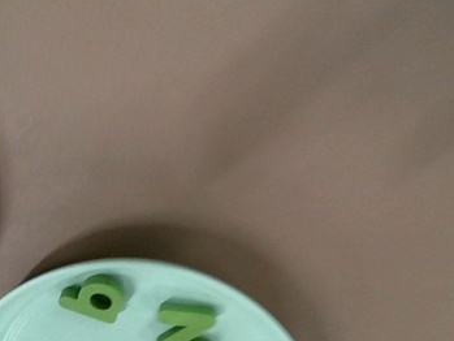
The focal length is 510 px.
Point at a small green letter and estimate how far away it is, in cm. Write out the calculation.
Location: (98, 300)
Endpoints: (72, 286), (124, 304)
Apparent size = √((124 - 72)² + (304 - 286)²) = 55 px
Physical size ≈ 3.0 cm
Distance from the camera = focal length · physical size / apparent size = 510 · 3.0 / 55 = 27.8 cm
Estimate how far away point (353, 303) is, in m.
0.274
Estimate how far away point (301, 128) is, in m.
0.244
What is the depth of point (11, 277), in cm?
27.7
